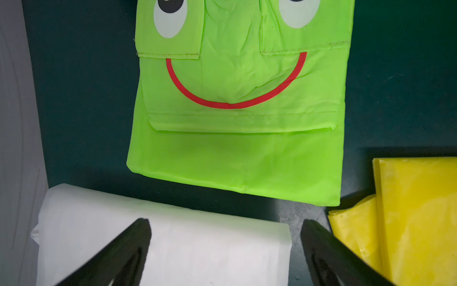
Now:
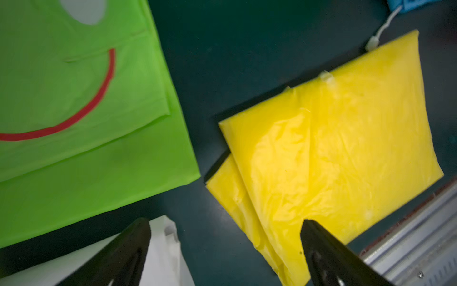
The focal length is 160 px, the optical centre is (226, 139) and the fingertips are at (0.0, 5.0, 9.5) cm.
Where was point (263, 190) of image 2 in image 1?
[410, 260]
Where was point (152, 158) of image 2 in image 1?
[297, 164]
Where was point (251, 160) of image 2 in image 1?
[410, 217]
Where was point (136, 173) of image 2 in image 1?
[276, 172]
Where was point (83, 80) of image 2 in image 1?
[268, 73]
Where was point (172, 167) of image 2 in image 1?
[313, 182]
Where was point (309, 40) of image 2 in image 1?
out of view
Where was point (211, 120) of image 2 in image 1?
[360, 151]
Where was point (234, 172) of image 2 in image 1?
[371, 217]
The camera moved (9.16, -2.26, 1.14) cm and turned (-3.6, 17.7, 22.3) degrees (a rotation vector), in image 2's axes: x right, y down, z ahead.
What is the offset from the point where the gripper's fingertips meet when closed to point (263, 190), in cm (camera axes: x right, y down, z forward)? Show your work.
Same point in image 1: (410, 260)
Lens distortion: small
With the camera's turn undone = (410, 260) rotated by (3.6, -17.7, -22.3) degrees = (340, 169)
Disparity in x = 340 − 263 = 77 px
Pixels from centre = 340 − 226 = 114 px
Depth = (focal length × move right − pixels from centre × move ahead) / disparity = (160 × 9.16 − 114 × 1.14) / 77 = (1465.6 − 129.96) / 77 = 1335.64 / 77 = 17.3 cm
Right of the camera ≈ 4.0 cm
Down from the camera ≈ 5.2 cm
From the fingertips = (right, down, depth) − fingertips = (4.0, 5.2, 17.3) − (0.0, 5.0, 9.5) = (4.0, 0.2, 7.8) cm
Would the fingertips close on that exact spot? no
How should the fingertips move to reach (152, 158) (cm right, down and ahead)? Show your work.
Same point in image 1: (297, 164)
Lens distortion: small
With the camera's turn undone = (297, 164) rotated by (3.6, -17.7, -22.3) degrees = (246, 135)
Disparity in x = 246 − 152 = 94 px
Pixels from centre = 246 − 226 = 20 px
Depth = (focal length × move right − pixels from centre × move ahead) / disparity = (160 × 9.16 − 20 × 1.14) / 94 = (1465.6 − 22.8) / 94 = 1442.8 / 94 = 15.3 cm
Right of the camera = (x − centre x) × depth / focal length = (152 − 226) × 15.3 / 160 = -7.1 cm
Down from the camera = (y − centre y) × depth / focal length = (158 − 139) × 15.3 / 160 = 1.8 cm
From the fingertips = (right, down, depth) − fingertips = (-7.1, 1.8, 15.3) − (0.0, 5.0, 9.5) = (-7.1, -3.2, 5.8) cm
Would the fingertips close on that exact spot? no
